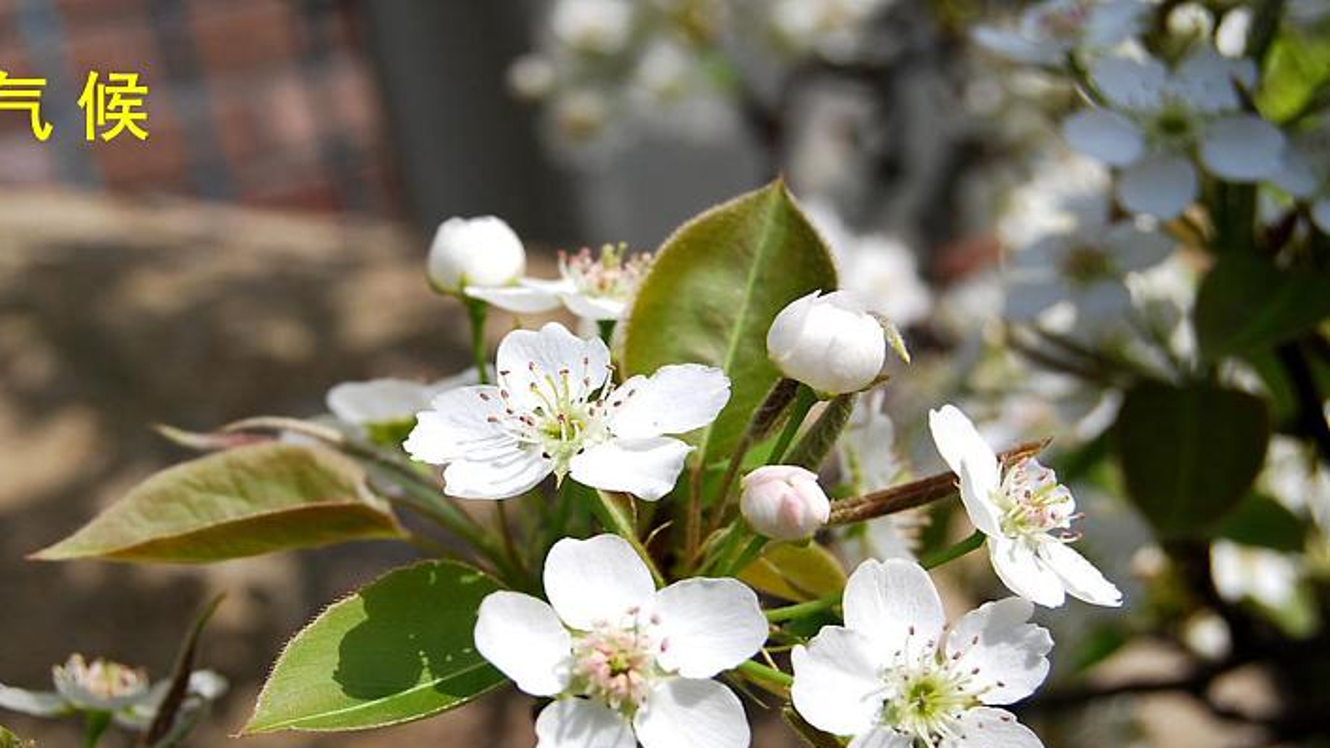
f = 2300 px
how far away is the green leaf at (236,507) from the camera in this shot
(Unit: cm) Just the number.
26.0
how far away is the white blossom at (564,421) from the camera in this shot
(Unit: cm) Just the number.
23.9
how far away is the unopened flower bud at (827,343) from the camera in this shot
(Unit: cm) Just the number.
23.0
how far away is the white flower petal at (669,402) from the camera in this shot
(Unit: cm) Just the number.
23.7
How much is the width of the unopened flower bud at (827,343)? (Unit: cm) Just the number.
1.2
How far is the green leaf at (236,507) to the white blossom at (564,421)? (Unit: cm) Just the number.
4.3
